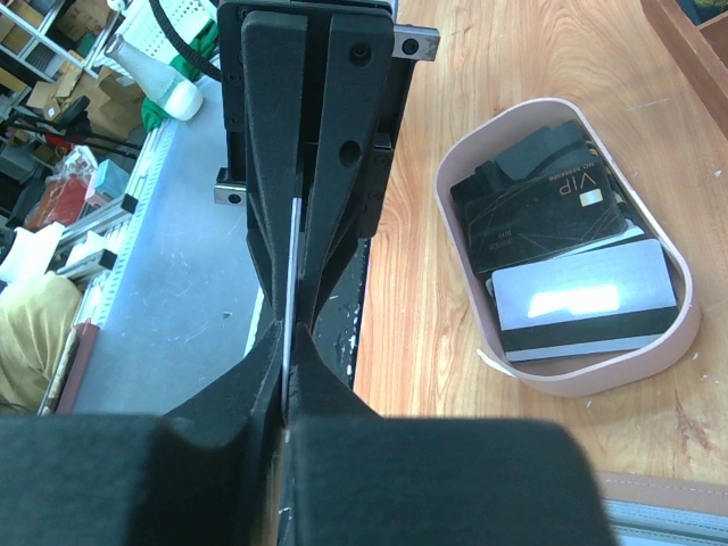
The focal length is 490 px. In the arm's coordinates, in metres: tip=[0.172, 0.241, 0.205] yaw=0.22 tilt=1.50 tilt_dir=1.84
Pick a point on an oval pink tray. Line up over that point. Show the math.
Oval pink tray: pixel (576, 375)
Going straight down, the gripper lands at: (509, 464)
Gap right in the image ≈ 0.054 m
Gap up in the image ≈ 0.024 m
Image right, in the arm's axes = (cos(yaw), sin(yaw)) = (cos(0.22), sin(0.22)) = (0.976, 0.218)
Image up, in the arm's axes = (-sin(yaw), cos(yaw)) = (-0.218, 0.976)
Move = gap right × image right + gap up × image up = 0.054 × (0.976, 0.218) + 0.024 × (-0.218, 0.976) = (0.047, 0.035) m
New position = tip + move = (0.172, 0.241) + (0.047, 0.035) = (0.219, 0.276) m
Length of the move = √(0.047² + 0.035²) = 0.059 m
Lined up to begin with (within 0.02 m)? 0.059 ≥ 0.02, so no
